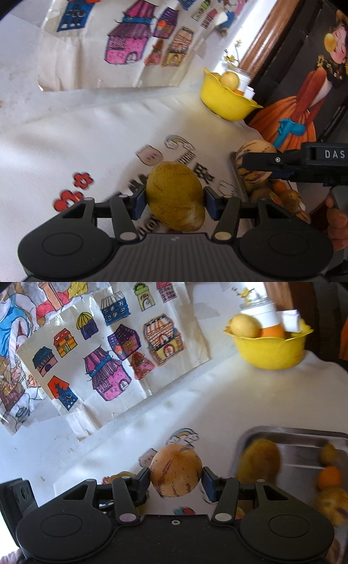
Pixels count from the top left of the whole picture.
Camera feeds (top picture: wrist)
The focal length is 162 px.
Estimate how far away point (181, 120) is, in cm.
33.9
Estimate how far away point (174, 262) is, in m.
0.046
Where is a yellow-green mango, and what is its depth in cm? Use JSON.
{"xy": [175, 196], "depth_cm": 12.1}
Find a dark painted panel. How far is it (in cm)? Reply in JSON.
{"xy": [304, 97], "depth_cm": 67.7}
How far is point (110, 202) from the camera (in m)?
0.089
